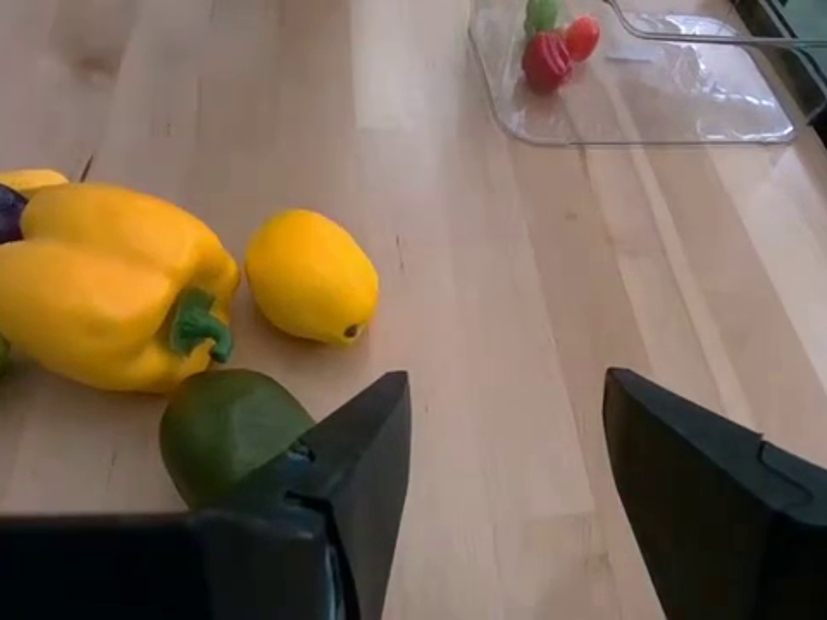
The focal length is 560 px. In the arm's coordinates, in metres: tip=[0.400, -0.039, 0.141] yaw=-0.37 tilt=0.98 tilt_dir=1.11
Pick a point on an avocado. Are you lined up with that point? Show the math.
Avocado: at (228, 429)
Going straight down, the gripper lands at: (427, 559)
Offset right in the picture: about -0.075 m
Offset up in the picture: about 0.029 m
Picture right, in the arm's axes = (cos(yaw), sin(yaw)) = (cos(-0.37), sin(-0.37)) = (0.932, -0.362)
Picture up, in the arm's axes = (-sin(yaw), cos(yaw)) = (0.362, 0.932)
Move = offset right * picture right + offset up * picture up = -0.075 * (0.932, -0.362) + 0.029 * (0.362, 0.932) = (-0.059, 0.054) m
New position = tip + move = (0.400, -0.039) + (-0.059, 0.054) = (0.341, 0.015) m
Distance to move = sqrt((-0.059)^2 + 0.054^2) = 0.080 m
Lined up (within 0.02 m)? 0.080 >= 0.02, so no
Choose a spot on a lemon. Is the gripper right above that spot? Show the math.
Lemon: at (314, 274)
Going straight down, the gripper lands at: (427, 559)
Offset right in the picture: about -0.056 m
Offset up in the picture: about 0.100 m
Picture right, in the arm's axes = (cos(yaw), sin(yaw)) = (cos(-0.37), sin(-0.37)) = (0.932, -0.362)
Picture up, in the arm's axes = (-sin(yaw), cos(yaw)) = (0.362, 0.932)
Move = offset right * picture right + offset up * picture up = -0.056 * (0.932, -0.362) + 0.100 * (0.362, 0.932) = (-0.016, 0.113) m
New position = tip + move = (0.400, -0.039) + (-0.016, 0.113) = (0.384, 0.074) m
Distance to move = sqrt((-0.016)^2 + 0.113^2) = 0.114 m
Lined up (within 0.02 m)? 0.114 >= 0.02, so no
